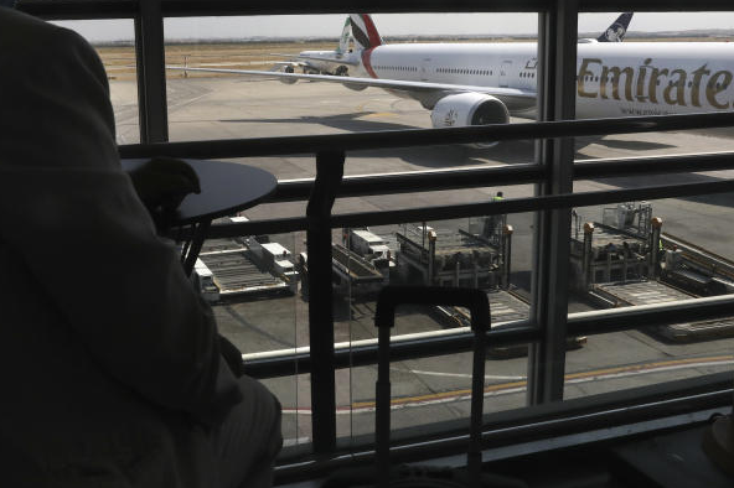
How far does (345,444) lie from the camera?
1.92 meters

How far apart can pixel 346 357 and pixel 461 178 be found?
2.02 feet

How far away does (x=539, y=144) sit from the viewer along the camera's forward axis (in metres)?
4.87

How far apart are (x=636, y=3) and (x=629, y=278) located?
9.52 feet

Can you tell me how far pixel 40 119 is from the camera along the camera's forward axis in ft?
2.13

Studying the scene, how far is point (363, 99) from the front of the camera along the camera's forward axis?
17.4 metres

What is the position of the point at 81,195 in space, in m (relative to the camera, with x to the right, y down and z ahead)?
(-0.25, -0.04, 0.66)

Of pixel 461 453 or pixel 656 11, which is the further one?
pixel 656 11

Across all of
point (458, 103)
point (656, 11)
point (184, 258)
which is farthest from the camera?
point (458, 103)

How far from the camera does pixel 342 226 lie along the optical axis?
1749 mm

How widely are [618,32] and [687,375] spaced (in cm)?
1660

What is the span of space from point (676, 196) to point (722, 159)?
12.6 inches

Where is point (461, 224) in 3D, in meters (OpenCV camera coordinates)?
(0.22, -0.05, 1.90)

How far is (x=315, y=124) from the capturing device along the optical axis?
13957 mm

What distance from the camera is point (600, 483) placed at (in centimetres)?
205

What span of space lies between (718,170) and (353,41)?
17113mm

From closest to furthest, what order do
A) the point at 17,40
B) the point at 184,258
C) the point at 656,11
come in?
1. the point at 17,40
2. the point at 184,258
3. the point at 656,11

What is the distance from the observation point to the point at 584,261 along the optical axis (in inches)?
84.4

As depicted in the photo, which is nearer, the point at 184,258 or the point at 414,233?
the point at 184,258

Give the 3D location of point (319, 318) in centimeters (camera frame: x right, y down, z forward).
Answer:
(-11, 17, 178)

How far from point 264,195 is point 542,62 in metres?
3.94

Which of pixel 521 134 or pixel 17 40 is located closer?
pixel 17 40

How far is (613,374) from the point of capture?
2260 mm
